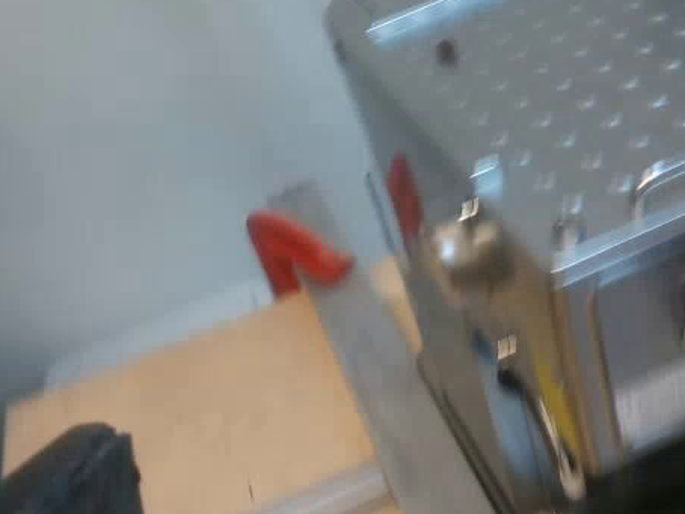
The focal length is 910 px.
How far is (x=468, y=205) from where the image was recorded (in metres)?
0.329

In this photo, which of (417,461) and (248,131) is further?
(248,131)

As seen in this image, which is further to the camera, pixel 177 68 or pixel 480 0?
pixel 177 68

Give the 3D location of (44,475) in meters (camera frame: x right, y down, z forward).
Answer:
(-0.032, 0.024, 0.101)

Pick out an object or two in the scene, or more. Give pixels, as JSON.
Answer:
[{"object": "espresso machine", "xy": [610, 154]}]

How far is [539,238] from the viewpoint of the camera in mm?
289

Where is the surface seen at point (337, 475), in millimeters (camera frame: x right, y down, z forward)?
(-3, 148, 618)

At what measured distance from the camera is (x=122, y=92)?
848 millimetres

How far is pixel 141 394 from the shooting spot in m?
0.778

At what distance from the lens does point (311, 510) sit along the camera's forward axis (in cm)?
60.2

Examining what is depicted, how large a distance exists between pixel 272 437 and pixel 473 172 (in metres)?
0.422

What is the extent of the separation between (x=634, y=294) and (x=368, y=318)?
0.423 metres

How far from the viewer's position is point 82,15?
80.7cm

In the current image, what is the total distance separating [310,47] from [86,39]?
0.198 m

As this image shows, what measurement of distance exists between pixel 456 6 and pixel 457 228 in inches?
5.32

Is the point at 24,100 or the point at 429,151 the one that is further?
the point at 24,100

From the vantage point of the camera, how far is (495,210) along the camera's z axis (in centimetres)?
30.8

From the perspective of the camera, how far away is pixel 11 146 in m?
0.850
